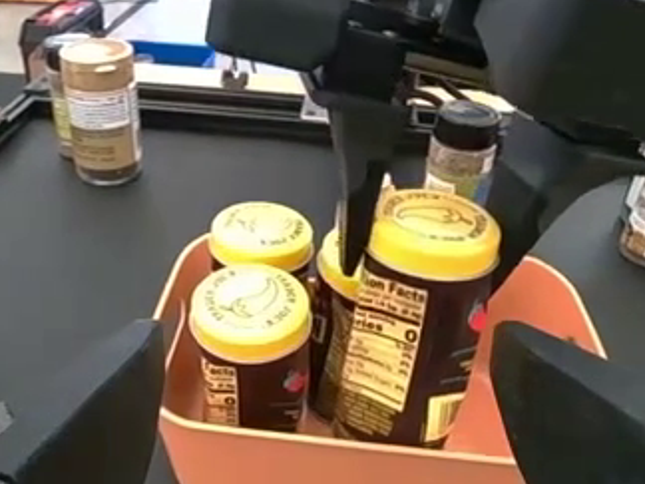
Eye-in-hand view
Tell the distance of the fingers tips to the yellow-lidded jar located at [251, 307].
about 152 millimeters
How far is the tray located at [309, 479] from where the fingertips are?
about 168 millimeters
